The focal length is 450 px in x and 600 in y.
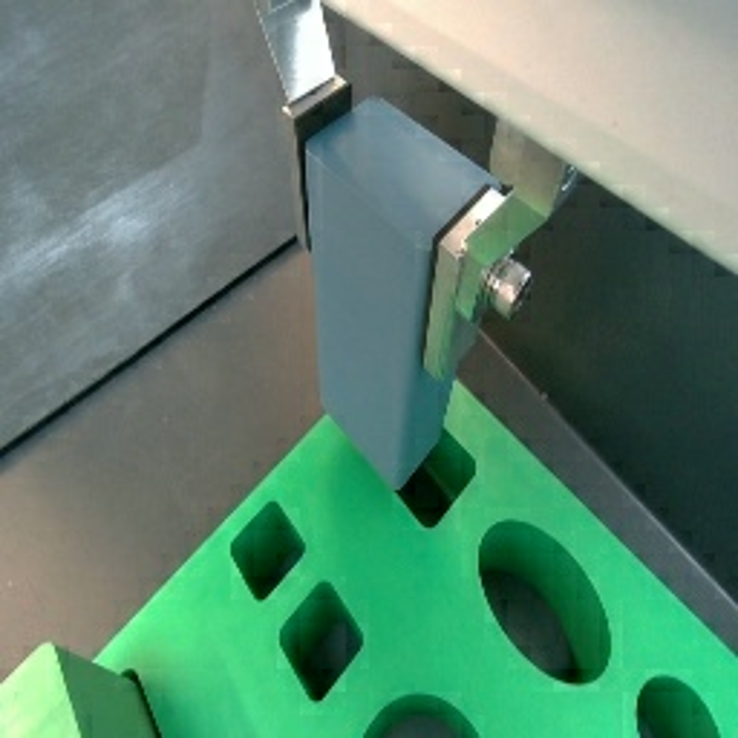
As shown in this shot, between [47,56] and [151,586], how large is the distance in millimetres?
277

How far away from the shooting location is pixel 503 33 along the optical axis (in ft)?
0.238

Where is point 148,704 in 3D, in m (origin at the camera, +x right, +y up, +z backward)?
(-0.086, -0.102, -0.181)

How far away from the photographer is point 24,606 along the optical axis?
252 millimetres

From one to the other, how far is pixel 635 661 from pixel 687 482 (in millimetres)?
90

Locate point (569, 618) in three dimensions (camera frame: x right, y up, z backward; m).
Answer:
(0.096, -0.087, -0.206)

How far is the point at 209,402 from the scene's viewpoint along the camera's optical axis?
0.992 feet

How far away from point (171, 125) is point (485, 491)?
0.964 feet

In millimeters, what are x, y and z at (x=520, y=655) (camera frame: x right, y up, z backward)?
(61, -83, -171)

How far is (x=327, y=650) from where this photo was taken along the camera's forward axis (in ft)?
0.727

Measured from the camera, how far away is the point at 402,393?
149mm

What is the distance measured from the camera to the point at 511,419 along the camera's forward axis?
0.272 metres

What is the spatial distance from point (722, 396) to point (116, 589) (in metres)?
0.316

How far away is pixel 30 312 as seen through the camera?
0.301 metres

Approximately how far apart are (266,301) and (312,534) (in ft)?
0.566

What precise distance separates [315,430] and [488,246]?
13.9 cm

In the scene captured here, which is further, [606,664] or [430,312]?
[606,664]

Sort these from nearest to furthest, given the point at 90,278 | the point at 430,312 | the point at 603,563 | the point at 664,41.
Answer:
1. the point at 664,41
2. the point at 430,312
3. the point at 603,563
4. the point at 90,278

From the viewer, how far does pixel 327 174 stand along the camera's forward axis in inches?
4.94

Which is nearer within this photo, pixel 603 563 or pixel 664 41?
pixel 664 41

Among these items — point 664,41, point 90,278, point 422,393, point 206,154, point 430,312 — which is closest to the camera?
point 664,41

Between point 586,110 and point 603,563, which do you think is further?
point 603,563

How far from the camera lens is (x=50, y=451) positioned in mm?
298
